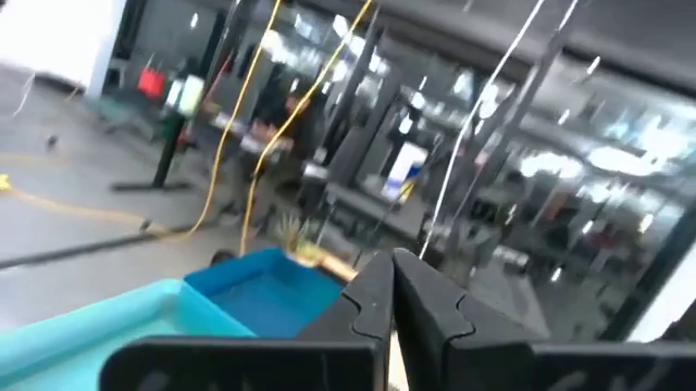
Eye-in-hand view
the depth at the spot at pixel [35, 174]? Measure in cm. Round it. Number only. 234
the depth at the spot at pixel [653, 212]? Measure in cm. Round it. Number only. 314
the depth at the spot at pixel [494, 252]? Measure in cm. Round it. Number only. 56
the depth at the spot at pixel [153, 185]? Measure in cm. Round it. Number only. 303
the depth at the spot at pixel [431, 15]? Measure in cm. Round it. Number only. 257
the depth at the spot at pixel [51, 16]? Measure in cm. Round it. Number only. 336
